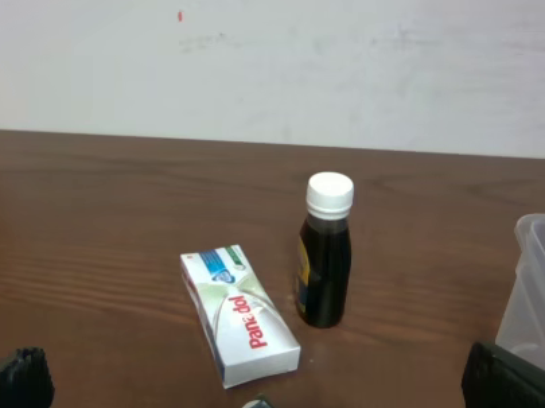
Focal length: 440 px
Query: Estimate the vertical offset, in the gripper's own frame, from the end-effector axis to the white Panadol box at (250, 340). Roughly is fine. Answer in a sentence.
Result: Move 12cm down.
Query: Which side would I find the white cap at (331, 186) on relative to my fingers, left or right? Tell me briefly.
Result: Right for the white cap at (331, 186).
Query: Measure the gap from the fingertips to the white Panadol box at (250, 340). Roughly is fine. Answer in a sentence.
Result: The white Panadol box at (250, 340) is 19cm away.
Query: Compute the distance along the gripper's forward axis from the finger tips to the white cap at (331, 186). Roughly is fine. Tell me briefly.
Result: About 18cm along the axis.
